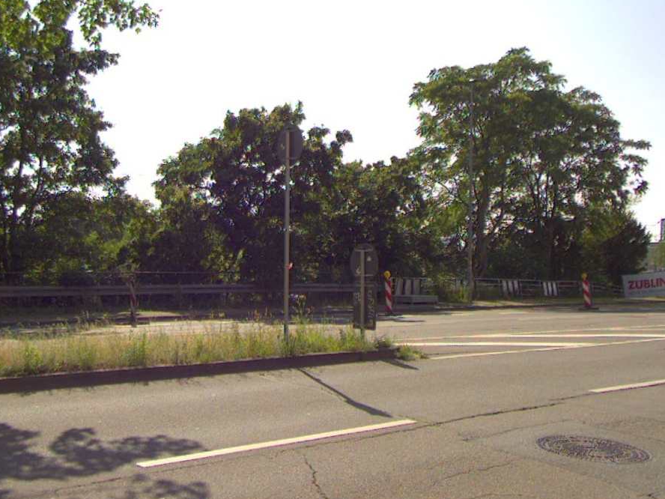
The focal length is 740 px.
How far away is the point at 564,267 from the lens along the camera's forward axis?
49116 mm

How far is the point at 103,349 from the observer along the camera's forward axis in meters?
8.65

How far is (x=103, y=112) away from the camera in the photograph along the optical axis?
2524cm

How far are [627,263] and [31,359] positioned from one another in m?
55.6

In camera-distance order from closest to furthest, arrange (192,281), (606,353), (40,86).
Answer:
(606,353) → (40,86) → (192,281)

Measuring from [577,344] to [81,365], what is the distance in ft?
28.2

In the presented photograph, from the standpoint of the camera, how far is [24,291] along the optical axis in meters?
21.7

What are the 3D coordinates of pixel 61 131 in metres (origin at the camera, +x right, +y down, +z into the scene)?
(-10.04, -4.20, 26.22)

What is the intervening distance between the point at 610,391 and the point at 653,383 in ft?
3.14

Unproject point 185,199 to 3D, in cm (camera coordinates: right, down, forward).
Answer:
(-533, -172, 2615)

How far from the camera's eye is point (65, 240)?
23887mm

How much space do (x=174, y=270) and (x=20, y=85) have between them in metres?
8.32

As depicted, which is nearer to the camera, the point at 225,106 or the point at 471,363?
the point at 471,363

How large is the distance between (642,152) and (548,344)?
133 ft

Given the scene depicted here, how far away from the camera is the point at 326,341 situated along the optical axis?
1080cm

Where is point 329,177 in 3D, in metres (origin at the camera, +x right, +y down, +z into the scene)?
(-0.17, -2.79, 29.90)

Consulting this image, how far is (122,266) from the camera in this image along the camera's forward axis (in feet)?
79.0

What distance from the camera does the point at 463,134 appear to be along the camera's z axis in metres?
44.4

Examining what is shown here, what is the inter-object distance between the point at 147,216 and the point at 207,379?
20.7m

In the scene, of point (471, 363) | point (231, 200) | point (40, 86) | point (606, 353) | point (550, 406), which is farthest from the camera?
point (231, 200)

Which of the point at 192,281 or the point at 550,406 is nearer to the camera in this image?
the point at 550,406

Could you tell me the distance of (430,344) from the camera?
12160 millimetres

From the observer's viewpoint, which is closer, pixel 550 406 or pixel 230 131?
pixel 550 406
